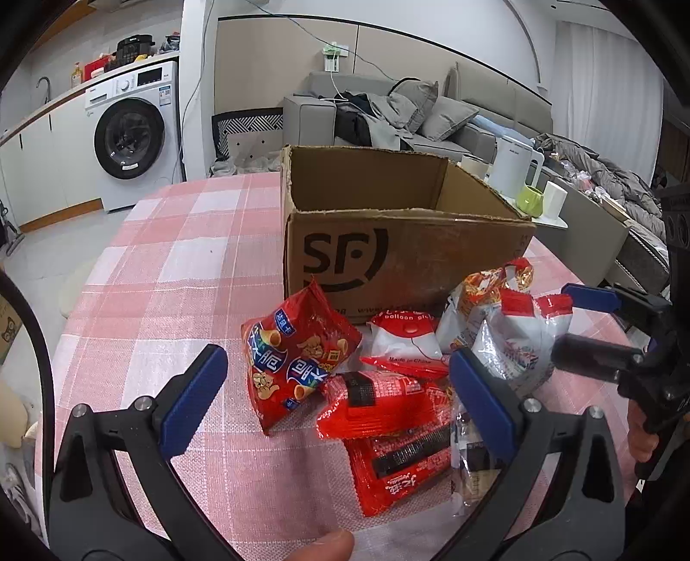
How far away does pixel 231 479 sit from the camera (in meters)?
0.133

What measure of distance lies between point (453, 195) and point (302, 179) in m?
0.209

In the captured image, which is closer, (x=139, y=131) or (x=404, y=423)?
(x=404, y=423)

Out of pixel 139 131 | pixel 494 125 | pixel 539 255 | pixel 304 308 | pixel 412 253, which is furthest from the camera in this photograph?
pixel 494 125

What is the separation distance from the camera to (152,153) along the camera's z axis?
126.0cm

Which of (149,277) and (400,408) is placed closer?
(400,408)

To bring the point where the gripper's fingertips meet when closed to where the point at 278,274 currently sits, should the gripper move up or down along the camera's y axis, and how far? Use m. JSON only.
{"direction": "up", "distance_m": 0.031}

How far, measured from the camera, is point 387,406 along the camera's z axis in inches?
5.57

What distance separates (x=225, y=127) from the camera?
1.915 meters

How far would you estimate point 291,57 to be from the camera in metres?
1.704

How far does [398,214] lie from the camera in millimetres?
183

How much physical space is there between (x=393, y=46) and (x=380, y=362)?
9.236ft

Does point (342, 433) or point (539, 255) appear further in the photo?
point (539, 255)

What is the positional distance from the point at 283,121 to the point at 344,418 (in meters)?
2.270

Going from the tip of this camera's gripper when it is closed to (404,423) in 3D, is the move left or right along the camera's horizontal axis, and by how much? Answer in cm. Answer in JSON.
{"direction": "right", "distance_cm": 4.2}

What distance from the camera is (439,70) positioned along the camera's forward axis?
2.060 m

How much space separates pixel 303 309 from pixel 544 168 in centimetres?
177.3

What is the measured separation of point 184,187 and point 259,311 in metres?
0.425

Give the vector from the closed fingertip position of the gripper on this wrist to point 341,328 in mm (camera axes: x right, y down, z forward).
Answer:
(3, 10, 72)

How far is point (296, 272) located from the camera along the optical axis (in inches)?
7.88

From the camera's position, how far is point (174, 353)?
0.209 m

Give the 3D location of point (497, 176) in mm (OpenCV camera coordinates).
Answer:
(748, -446, 1029)

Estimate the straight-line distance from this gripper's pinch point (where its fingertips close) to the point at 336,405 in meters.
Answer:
0.042

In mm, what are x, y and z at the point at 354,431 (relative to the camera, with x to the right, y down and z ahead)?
(9, 93, 133)

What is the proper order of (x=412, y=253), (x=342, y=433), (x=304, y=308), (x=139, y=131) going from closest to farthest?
(x=342, y=433) → (x=304, y=308) → (x=412, y=253) → (x=139, y=131)

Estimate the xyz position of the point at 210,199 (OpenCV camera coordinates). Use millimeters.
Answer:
(-249, -139, 460)

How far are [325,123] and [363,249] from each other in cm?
139.1
